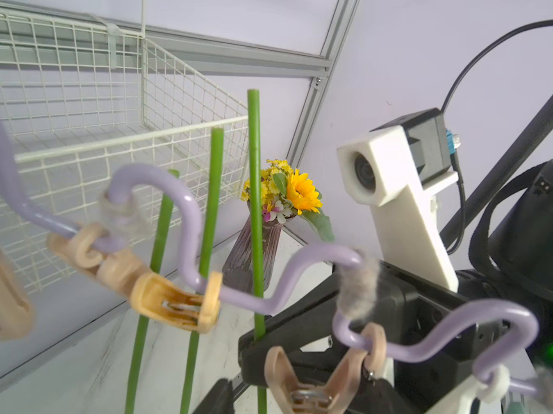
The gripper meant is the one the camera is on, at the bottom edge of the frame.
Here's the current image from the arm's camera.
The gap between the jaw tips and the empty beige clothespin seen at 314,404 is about 0.9 inches.
